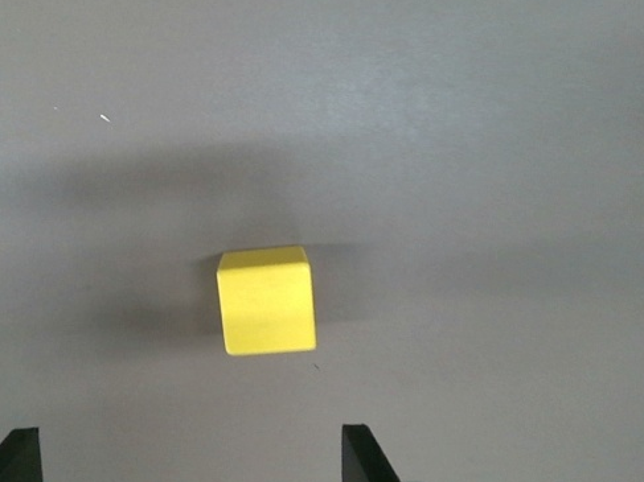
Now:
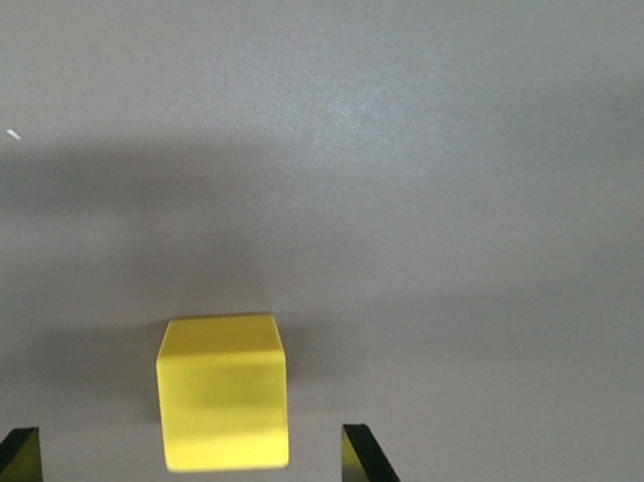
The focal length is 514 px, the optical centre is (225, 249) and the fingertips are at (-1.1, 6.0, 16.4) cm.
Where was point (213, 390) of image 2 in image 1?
[258, 293]
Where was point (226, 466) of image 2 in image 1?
[270, 350]
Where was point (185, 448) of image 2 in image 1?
[240, 337]
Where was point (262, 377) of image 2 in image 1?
[294, 283]
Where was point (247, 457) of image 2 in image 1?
[286, 343]
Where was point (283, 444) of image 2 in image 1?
[311, 333]
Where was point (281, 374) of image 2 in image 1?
[308, 281]
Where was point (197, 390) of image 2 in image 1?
[247, 294]
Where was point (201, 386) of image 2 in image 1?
[249, 291]
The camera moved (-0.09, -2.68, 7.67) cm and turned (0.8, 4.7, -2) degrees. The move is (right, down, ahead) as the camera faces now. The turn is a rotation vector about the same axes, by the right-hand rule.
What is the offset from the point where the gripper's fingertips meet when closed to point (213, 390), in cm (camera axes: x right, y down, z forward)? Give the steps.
In image 1: (258, 293)
Lens distortion: small
Without the rotation = (258, 293) rotated by (-0.8, -4.7, 2) degrees = (214, 301)
Shift in y = 301 - 390 = -89 px
Pixels from centre = 301 - 249 = 52 px
Depth = (focal length * move down - pixels from centre * move ahead) / shift = (514 * (-2.68) - 52 * 7.67) / (-89) = (-1377.52 - 398.84) / (-89) = -1776.36 / (-89) = 20.0 cm
Right of the camera = (x - centre x) * depth / focal length = (213 - 225) * 20.0 / 514 = -0.5 cm
Down from the camera = (y - centre y) * depth / focal length = (390 - 249) * 20.0 / 514 = 5.5 cm
Offset = (right, down, depth) - fingertips = (-0.5, 5.5, 20.0) - (-1.1, 6.0, 16.4) = (0.6, -0.5, 3.6) cm
Between the fingers? no
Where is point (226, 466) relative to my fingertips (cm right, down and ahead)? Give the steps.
In image 1: (270, 350)
Lens distortion: small
Without the rotation = (270, 350) rotated by (-0.8, -4.7, 2) degrees = (224, 358)
Shift in y = 358 - 466 = -108 px
Pixels from centre = 358 - 249 = 109 px
Depth = (focal length * move down - pixels from centre * move ahead) / shift = (514 * (-2.68) - 109 * 7.67) / (-108) = (-1377.52 - 836.03) / (-108) = -2213.55 / (-108) = 20.5 cm
Right of the camera = (x - centre x) * depth / focal length = (226 - 225) * 20.5 / 514 = 0.0 cm
Down from the camera = (y - centre y) * depth / focal length = (466 - 249) * 20.5 / 514 = 8.7 cm
Offset = (right, down, depth) - fingertips = (0.0, 8.7, 20.5) - (-1.1, 6.0, 16.4) = (1.1, 2.7, 4.1) cm
Between the fingers? no
